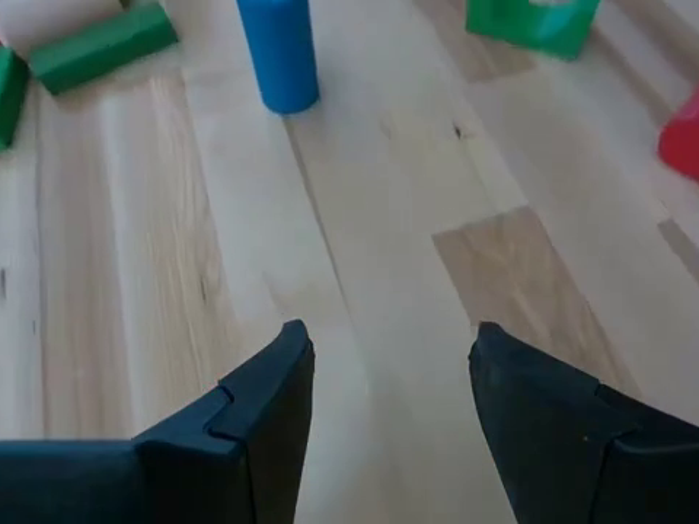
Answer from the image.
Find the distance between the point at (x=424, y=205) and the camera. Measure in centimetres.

Approximately 20.6 centimetres

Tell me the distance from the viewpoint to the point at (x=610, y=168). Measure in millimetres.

Approximately 210 millimetres

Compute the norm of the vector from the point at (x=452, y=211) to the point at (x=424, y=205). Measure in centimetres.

Approximately 1.2 centimetres

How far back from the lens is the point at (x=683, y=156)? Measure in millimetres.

Approximately 200 millimetres

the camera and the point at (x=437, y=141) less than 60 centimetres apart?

Yep

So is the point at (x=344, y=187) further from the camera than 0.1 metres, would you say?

Yep

